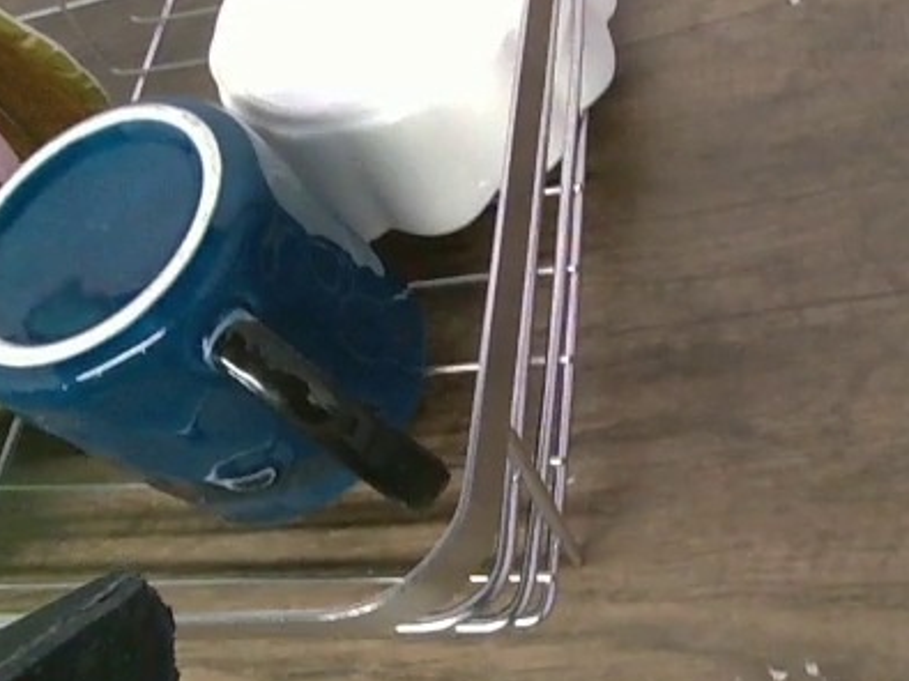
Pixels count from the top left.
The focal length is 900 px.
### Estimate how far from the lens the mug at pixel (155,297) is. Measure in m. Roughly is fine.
0.18 m

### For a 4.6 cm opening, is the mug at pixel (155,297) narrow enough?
No

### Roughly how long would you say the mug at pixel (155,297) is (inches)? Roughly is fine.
4 in

